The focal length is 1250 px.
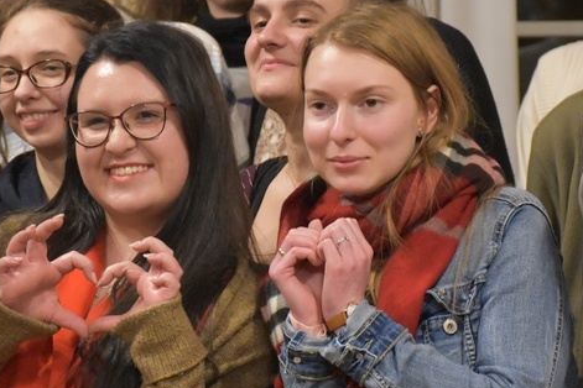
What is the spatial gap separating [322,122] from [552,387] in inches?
23.4

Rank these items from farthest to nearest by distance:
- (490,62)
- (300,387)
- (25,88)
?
(490,62)
(25,88)
(300,387)

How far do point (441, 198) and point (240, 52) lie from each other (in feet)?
4.06

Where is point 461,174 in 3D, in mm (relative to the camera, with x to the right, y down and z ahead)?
(286, -32, 2117)

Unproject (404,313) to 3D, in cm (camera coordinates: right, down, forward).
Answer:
(18, 19, 203)

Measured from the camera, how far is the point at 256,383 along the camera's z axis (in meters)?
2.25

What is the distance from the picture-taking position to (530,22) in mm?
4251

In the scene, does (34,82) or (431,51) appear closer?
(431,51)

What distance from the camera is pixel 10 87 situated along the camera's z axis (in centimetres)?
267

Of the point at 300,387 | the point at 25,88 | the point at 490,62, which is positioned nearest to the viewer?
the point at 300,387

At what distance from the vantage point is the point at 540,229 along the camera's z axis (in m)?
2.08

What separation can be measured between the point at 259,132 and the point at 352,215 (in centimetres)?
83

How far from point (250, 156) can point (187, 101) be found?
622 millimetres

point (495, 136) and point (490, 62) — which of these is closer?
point (495, 136)

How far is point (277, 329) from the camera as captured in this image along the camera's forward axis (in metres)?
2.20

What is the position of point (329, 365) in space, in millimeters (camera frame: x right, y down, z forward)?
(62, 276, 2007)

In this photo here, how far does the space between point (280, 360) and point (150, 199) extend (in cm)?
44

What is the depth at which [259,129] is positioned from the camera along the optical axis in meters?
2.95

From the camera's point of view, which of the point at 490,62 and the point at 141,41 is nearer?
the point at 141,41

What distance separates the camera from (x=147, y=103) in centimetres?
232

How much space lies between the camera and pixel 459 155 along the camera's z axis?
84.5 inches

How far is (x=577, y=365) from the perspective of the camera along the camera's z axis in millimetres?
2513

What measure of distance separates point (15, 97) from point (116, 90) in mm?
420
